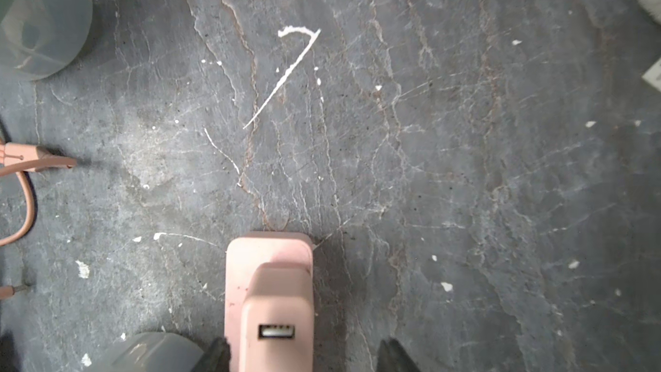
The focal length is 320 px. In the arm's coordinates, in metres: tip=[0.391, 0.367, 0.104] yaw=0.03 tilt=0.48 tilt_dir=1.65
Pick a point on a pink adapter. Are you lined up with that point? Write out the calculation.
Pink adapter: pixel (269, 258)
Where the gripper would land: (314, 265)
Gap right in the picture ≈ -0.022 m
Gap up in the picture ≈ 0.012 m
Picture right, in the arm's axes = (cos(yaw), sin(yaw)) = (cos(0.03), sin(0.03)) = (1.000, 0.030)
Picture up, in the arm's axes = (-sin(yaw), cos(yaw)) = (-0.030, 1.000)
Move = gap right × picture right + gap up × picture up = -0.022 × (1.000, 0.030) + 0.012 × (-0.030, 1.000) = (-0.022, 0.011) m
New position = tip + move = (0.391, 0.367) + (-0.022, 0.011) = (0.369, 0.378) m
Distance to move = √((-0.022)² + 0.011²) = 0.025 m
Lined up (within 0.02 m)? 0.025 ≥ 0.02, so no
